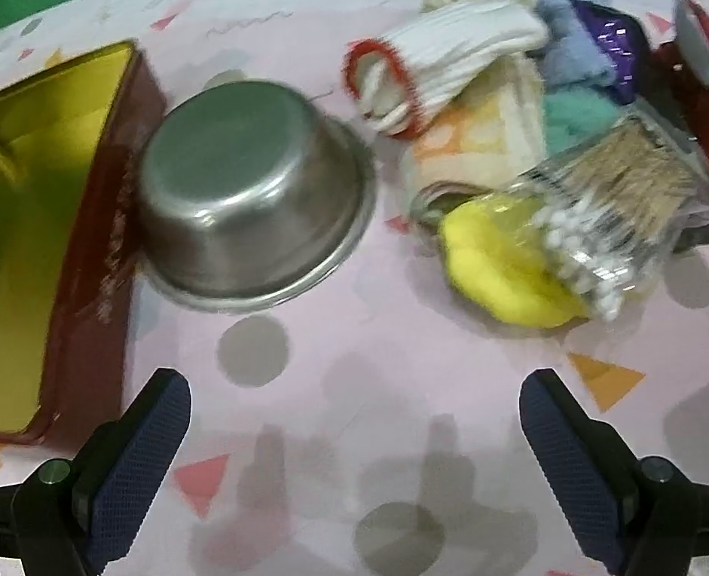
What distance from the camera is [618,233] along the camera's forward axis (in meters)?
0.132

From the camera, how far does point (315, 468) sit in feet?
0.543

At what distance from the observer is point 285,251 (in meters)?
0.194

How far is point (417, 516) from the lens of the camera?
154 millimetres

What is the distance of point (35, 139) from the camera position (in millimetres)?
274

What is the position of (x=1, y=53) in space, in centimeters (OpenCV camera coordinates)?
(-40.8, -25.6, 36.5)

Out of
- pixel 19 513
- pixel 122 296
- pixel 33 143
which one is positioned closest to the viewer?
pixel 19 513

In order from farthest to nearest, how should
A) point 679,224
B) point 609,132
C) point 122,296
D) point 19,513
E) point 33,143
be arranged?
point 33,143 > point 122,296 > point 609,132 > point 679,224 > point 19,513

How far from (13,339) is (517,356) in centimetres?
25.2

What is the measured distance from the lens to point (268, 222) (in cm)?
18.5

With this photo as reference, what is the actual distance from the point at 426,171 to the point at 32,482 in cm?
16.7

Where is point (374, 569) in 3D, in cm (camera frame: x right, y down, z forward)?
(0.7, 10.2, 14.6)

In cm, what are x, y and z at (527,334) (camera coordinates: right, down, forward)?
(7.1, 2.0, 18.1)

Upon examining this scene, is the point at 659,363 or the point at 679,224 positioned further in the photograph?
the point at 659,363

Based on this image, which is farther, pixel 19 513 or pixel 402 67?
pixel 402 67

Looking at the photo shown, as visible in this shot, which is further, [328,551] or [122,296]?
[122,296]

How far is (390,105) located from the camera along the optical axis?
0.178 meters

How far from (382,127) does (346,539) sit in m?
0.161

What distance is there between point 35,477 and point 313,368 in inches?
4.97

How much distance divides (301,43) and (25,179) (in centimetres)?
21.6

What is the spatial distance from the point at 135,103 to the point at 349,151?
125mm

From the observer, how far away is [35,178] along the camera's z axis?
0.256 metres

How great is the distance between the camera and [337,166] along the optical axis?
20.1cm
